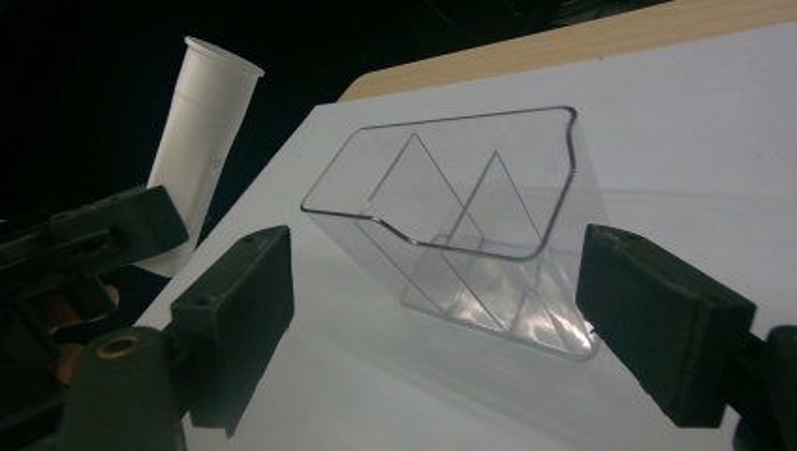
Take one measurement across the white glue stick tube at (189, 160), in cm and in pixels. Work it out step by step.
Physical span ≈ 2.3 cm
Endpoints: (158, 149), (219, 172)
Span in the image = √((219 − 158)² + (172 − 149)²) = 65 px
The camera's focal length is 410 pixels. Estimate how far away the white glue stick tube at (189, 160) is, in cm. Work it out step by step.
Depth = focal length × physical span ÷ span in the image = 410 × 2.3 ÷ 65 = 14.5 cm
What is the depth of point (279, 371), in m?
0.296
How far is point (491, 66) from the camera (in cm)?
44.1
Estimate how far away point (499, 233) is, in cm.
24.6
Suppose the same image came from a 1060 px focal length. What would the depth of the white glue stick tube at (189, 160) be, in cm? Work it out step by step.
Depth = focal length × physical span ÷ span in the image = 1060 × 2.3 ÷ 65 = 37.5 cm
